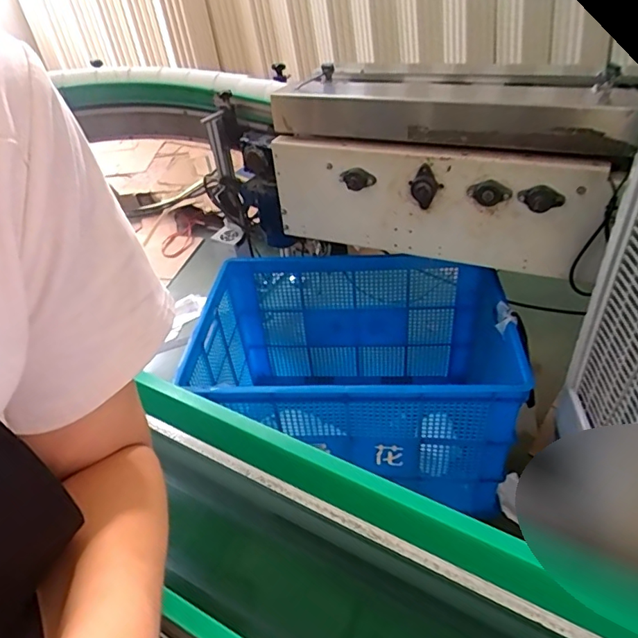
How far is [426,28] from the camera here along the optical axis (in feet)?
6.613

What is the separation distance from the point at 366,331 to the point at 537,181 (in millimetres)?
710

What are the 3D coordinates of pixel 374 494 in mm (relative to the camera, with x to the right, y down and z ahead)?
(40, 126, 359)

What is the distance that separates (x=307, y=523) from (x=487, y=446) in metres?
0.830

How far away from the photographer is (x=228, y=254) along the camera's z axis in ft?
5.339

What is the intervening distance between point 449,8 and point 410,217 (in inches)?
49.62

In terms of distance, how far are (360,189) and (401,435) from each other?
58.2 cm

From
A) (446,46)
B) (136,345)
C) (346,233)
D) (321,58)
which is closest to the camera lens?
(136,345)

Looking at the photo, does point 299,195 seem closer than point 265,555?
No

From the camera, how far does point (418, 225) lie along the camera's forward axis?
1.198m

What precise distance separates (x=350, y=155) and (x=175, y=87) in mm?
609

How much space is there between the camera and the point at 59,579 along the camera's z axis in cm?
22.9

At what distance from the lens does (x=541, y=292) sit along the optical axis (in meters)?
1.255

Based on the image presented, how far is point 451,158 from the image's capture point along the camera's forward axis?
1.040m

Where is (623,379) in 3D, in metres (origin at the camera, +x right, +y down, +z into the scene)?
(0.515, 0.103, 0.848)

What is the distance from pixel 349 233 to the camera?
4.235 ft

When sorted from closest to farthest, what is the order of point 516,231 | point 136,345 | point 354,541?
point 136,345 → point 354,541 → point 516,231

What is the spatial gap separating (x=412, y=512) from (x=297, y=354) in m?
1.290

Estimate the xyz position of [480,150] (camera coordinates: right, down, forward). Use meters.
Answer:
(0.342, -0.356, 1.057)

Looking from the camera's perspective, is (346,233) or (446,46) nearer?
(346,233)

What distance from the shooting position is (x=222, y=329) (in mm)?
1427

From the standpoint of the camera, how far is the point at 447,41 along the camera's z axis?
6.611 feet

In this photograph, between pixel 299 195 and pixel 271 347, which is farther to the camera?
pixel 271 347
